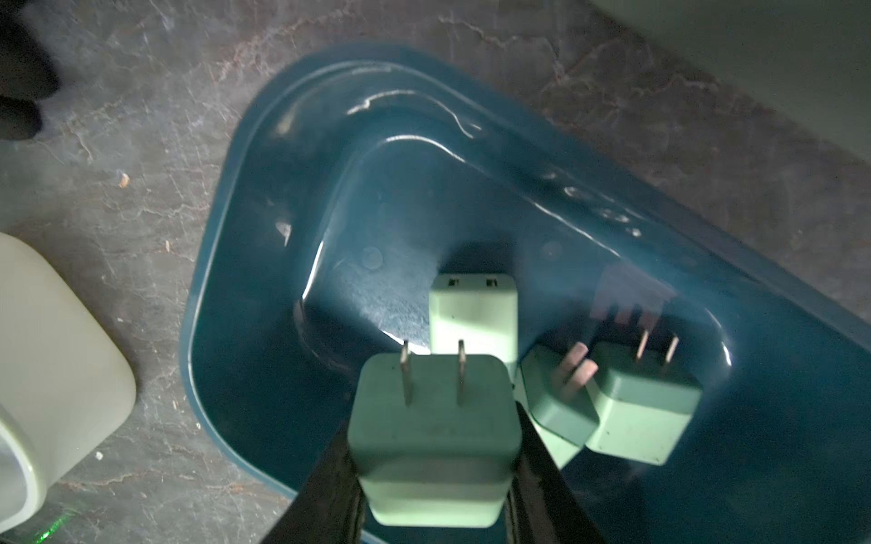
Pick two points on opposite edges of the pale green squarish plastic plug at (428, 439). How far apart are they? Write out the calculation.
True span ≈ 4.2 cm
Edges: (348, 432), (519, 448)
Apparent span = √((519 - 348)² + (448 - 432)²) = 172 px
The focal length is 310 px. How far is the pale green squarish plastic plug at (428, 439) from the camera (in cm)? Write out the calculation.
Distance = focal length × true span / apparent span = 310 × 4.2 / 172 = 7.6 cm
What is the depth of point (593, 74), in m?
0.135
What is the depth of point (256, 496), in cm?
23.0
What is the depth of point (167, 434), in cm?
22.5
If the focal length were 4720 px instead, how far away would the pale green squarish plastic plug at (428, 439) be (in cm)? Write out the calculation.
Distance = focal length × true span / apparent span = 4720 × 4.2 / 172 = 115.3 cm
